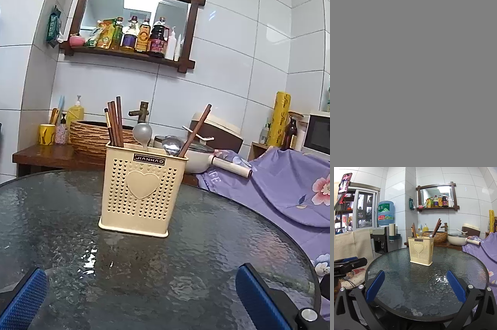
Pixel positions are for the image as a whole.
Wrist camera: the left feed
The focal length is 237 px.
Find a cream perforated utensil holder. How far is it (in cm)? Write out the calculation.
Pixel: (144, 192)
Opposite edges: (104, 184), (176, 194)
Size in pixels = √((176 - 104)² + (194 - 184)²) = 73 px
True size ≈ 12.9 cm
Depth = focal length · true size / size in pixels = 237 · 12.9 / 73 = 41.9 cm
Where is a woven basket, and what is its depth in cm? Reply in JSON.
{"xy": [88, 134], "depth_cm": 92.7}
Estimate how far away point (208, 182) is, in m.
0.99
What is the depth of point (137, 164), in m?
0.40
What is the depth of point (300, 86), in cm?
113.2
